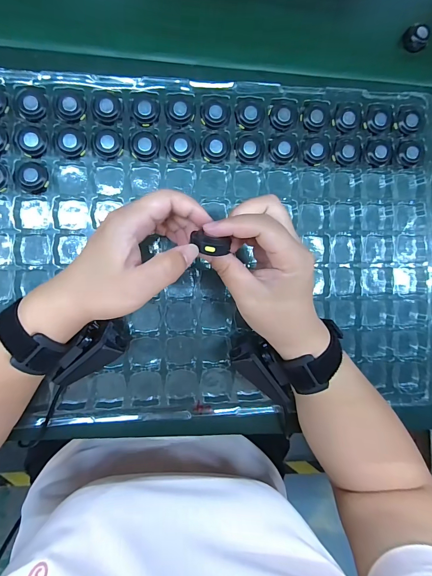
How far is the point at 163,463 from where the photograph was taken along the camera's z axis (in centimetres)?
35.6

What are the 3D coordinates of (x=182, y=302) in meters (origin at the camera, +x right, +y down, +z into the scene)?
(-0.037, 0.015, 0.329)

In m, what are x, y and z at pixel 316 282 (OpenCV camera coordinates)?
(0.115, -0.008, 0.358)

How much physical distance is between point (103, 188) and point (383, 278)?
0.331m

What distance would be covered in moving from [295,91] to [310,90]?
0.017 meters

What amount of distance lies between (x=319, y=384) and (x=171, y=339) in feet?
0.496

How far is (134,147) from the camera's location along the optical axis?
295mm

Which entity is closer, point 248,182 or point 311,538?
point 311,538

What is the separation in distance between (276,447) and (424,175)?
0.465 meters

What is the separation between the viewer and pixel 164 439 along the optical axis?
37.7 cm

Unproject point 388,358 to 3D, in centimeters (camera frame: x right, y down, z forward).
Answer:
(19.8, 7.9, 37.5)

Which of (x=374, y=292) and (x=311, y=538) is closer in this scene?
(x=311, y=538)

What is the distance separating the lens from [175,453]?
365mm

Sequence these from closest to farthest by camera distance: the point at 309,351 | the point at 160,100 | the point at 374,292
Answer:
1. the point at 309,351
2. the point at 160,100
3. the point at 374,292

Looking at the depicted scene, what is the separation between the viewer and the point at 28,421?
1.024 ft

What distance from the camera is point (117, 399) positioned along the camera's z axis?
32.1 centimetres

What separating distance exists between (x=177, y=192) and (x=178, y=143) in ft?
0.397

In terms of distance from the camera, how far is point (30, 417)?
1.030 feet

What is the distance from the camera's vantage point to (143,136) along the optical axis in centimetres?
29.5

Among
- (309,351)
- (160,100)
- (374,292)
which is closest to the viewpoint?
(309,351)

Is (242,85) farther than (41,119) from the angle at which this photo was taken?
Yes

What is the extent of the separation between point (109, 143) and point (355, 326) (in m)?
0.337

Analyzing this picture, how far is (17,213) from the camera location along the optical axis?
0.935 feet
